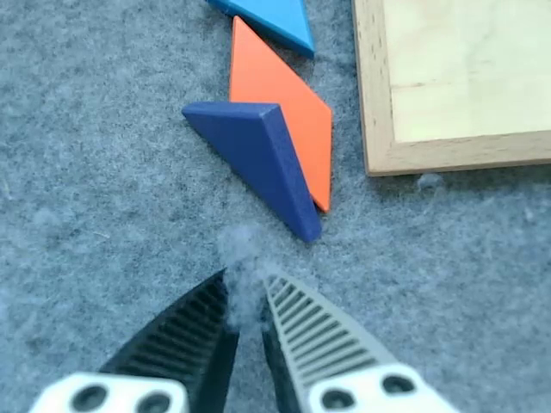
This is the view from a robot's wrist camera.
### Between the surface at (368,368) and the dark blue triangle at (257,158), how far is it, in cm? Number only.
6.8

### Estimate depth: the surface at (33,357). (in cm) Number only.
14.2

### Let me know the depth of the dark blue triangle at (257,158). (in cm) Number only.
12.1

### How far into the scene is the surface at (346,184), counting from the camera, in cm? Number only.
13.7

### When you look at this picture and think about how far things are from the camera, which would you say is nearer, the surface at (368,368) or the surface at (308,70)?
surface at (368,368)

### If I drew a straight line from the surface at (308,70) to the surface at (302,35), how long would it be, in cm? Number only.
1.3

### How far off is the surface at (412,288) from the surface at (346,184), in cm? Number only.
4.2

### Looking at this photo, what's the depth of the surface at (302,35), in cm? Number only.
13.4

